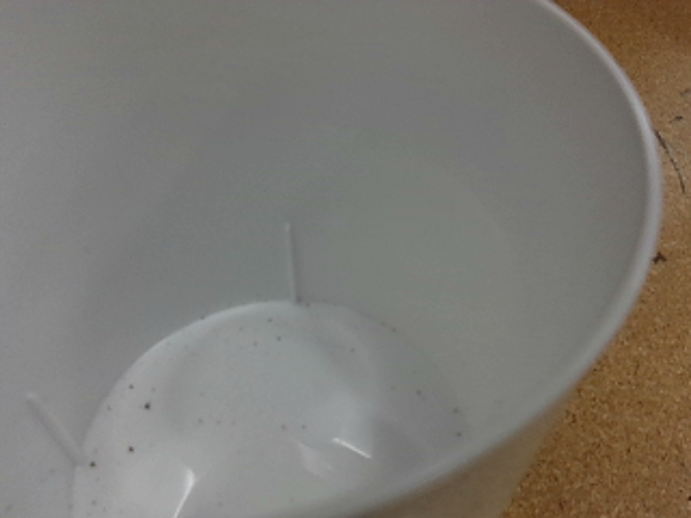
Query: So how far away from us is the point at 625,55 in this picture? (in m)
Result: approx. 0.404 m
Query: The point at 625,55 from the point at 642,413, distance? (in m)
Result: approx. 0.245 m
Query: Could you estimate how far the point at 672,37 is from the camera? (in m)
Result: approx. 0.413 m
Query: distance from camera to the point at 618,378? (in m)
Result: approx. 0.257 m
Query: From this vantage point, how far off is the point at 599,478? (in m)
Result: approx. 0.230 m
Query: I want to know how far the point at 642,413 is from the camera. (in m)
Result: approx. 0.248 m
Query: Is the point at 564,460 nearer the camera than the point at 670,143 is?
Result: yep
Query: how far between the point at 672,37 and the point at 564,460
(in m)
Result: approx. 0.301 m
